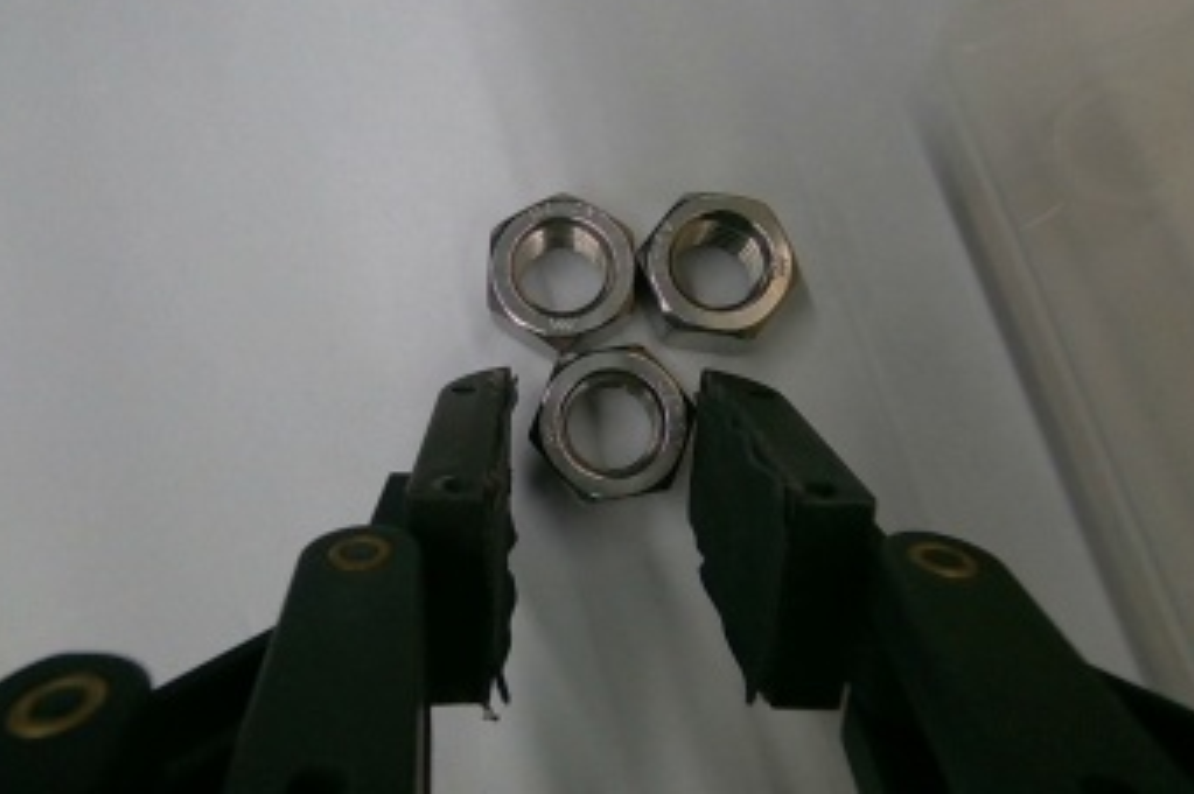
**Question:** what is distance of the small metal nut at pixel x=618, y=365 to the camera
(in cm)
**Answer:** 11.2 centimetres

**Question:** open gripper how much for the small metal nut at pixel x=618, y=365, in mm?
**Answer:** 21 millimetres

